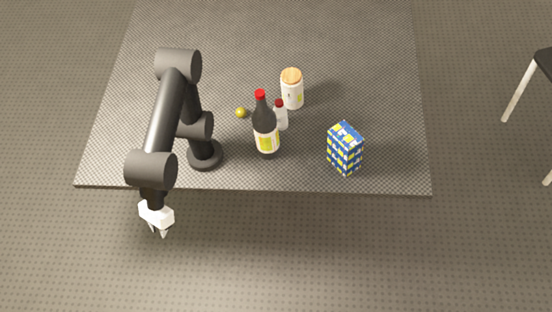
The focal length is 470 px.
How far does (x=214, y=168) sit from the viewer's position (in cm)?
154.8

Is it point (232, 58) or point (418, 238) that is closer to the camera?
point (232, 58)

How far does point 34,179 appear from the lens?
2392 millimetres

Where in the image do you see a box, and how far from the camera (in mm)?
(344,148), 1376 mm

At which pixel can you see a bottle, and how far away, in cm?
[281,114], 154.4 cm

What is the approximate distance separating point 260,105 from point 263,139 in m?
0.141

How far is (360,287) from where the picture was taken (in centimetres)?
196.4

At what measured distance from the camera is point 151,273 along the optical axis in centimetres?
206.9

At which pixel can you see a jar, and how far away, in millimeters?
(292,88), 1560 millimeters

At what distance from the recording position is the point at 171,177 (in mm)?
1138

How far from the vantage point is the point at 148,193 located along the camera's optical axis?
1136mm

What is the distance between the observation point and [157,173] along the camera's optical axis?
1088 mm

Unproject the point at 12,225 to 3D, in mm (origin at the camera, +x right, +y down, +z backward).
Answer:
(-1268, 337, -2255)

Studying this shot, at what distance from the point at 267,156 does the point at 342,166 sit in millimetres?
251

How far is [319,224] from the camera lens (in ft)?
6.997

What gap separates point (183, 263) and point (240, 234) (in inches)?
11.07

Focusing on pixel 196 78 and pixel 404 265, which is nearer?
pixel 196 78

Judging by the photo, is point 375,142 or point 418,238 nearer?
point 375,142

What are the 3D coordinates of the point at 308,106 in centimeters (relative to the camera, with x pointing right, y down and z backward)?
(11.5, -17.5, -166.5)

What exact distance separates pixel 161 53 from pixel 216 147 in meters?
0.422
